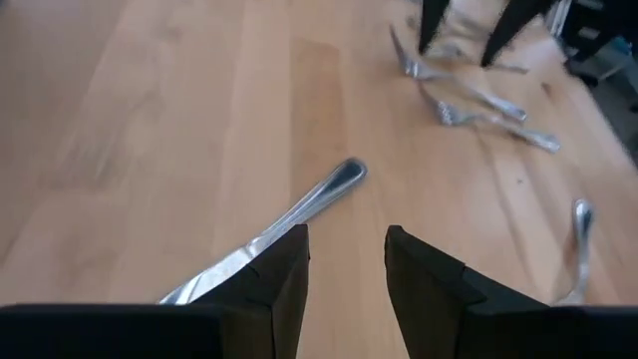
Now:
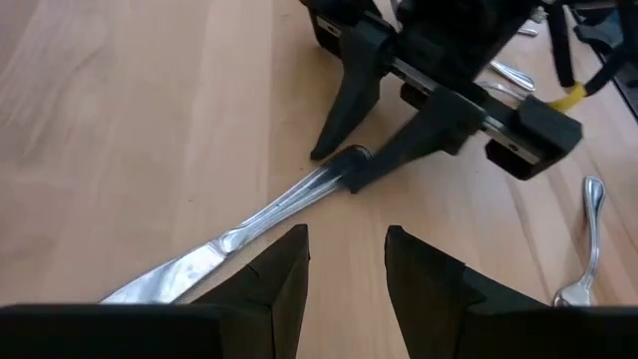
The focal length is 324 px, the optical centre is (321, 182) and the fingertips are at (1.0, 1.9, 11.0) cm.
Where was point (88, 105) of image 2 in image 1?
[142, 139]
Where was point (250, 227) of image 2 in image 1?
[271, 234]
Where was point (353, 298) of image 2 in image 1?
[359, 298]
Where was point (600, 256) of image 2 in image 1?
[589, 277]
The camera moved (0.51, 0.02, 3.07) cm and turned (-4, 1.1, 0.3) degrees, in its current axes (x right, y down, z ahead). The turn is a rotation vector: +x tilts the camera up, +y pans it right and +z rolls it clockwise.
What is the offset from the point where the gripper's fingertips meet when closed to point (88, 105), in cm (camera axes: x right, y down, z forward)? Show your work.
In image 1: (142, 139)
Lens distortion: small
Without the rotation = (142, 139) rotated by (4, -1.1, -0.3) degrees = (131, 116)
Disparity in x = 131 - 88 = 43 px
Pixels from centre = 131 - 321 = -190 px
Depth = (focal length · move right - pixels from centre · move ahead) / disparity = (324 · 0.51 - (-190) · 3.07) / 43 = (165.24 - (-583.3)) / 43 = 748.54 / 43 = 17.4 cm
Right of the camera ≈ -12.7 cm
Down from the camera ≈ -4.2 cm
From the fingertips = (right, down, depth) - fingertips = (-12.7, -4.2, 17.4) - (1.0, 1.9, 11.0) = (-13.7, -6.1, 6.4) cm
Between the fingers? no
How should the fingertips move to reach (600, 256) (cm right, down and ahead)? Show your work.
In image 1: (589, 277)
Lens distortion: small
Without the rotation = (589, 277) rotated by (4, -1.1, -0.3) degrees = (575, 250)
Disparity in x = 575 - 600 = -25 px
Pixels from centre = 575 - 321 = 254 px
Depth = (focal length · move right - pixels from centre · move ahead) / disparity = (324 · 0.51 - 254 · 3.07) / (-25) = (165.24 - 779.78) / (-25) = -614.54 / (-25) = 24.6 cm
Right of the camera ≈ 21.5 cm
Down from the camera ≈ 5.7 cm
From the fingertips = (right, down, depth) - fingertips = (21.5, 5.7, 24.6) - (1.0, 1.9, 11.0) = (20.5, 3.8, 13.6) cm
Between the fingers? no
